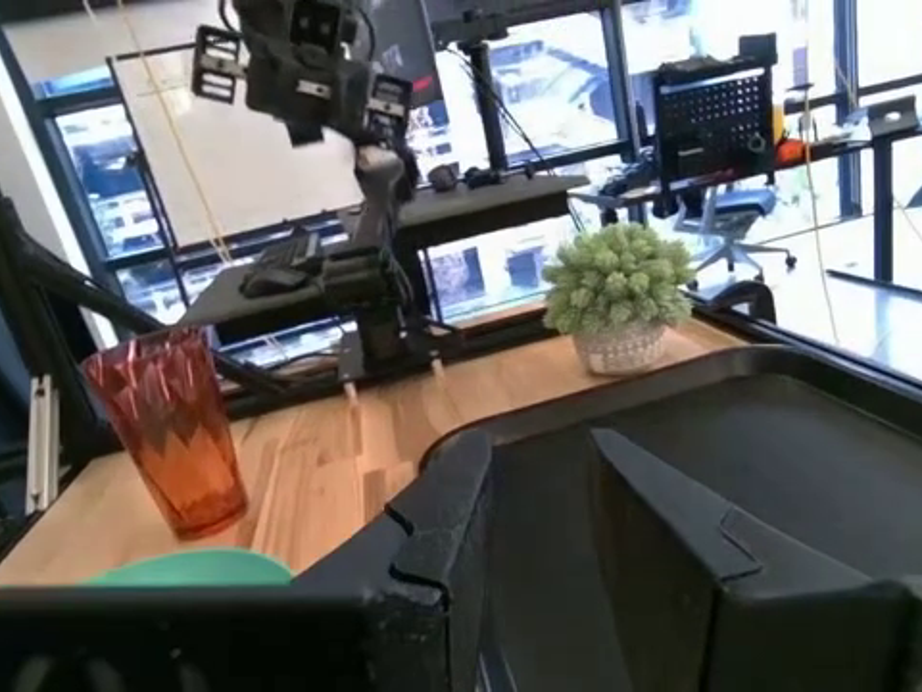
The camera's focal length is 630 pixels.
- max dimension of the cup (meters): 0.173
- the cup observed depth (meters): 0.481
